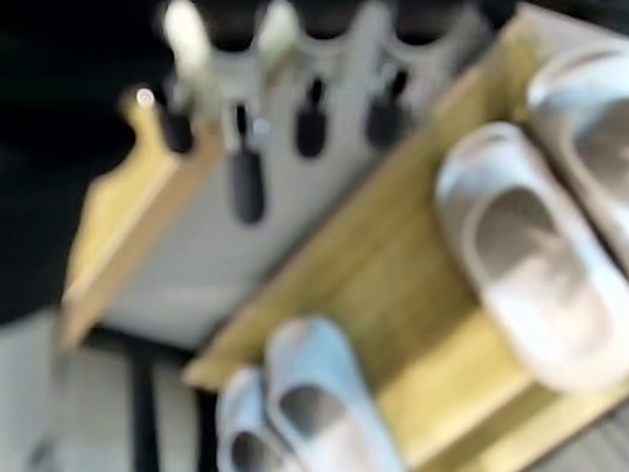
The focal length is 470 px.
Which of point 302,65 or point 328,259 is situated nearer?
point 302,65

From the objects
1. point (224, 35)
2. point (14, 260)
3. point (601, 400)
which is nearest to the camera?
point (14, 260)

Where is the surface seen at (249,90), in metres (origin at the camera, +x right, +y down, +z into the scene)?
(-0.021, -0.048, 0.153)

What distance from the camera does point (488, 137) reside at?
1.526 feet

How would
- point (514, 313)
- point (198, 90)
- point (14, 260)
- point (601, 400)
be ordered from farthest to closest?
1. point (601, 400)
2. point (514, 313)
3. point (198, 90)
4. point (14, 260)

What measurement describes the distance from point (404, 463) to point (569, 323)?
0.202 meters

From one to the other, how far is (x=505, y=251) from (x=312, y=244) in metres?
0.236

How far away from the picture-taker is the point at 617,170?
0.382m

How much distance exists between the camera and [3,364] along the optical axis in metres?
0.089

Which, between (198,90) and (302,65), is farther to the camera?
(198,90)

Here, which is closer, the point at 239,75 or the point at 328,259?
the point at 239,75

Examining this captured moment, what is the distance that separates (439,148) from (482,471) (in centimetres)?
39.6

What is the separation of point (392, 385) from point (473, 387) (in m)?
0.088

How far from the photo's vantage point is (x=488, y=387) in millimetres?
435

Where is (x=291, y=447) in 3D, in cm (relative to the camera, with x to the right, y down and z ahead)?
(-2.4, 22.5, 50.9)

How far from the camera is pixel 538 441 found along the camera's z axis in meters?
0.563

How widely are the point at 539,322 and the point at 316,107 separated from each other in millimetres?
311

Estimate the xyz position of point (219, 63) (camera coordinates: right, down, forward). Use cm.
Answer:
(-2.6, -4.8, 13.0)

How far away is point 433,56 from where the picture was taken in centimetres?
12.2

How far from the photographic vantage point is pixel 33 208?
0.070 meters

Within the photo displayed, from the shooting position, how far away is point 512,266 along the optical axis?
1.366 feet

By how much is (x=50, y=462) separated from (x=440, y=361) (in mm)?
413

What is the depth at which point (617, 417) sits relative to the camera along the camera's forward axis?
24.13 inches
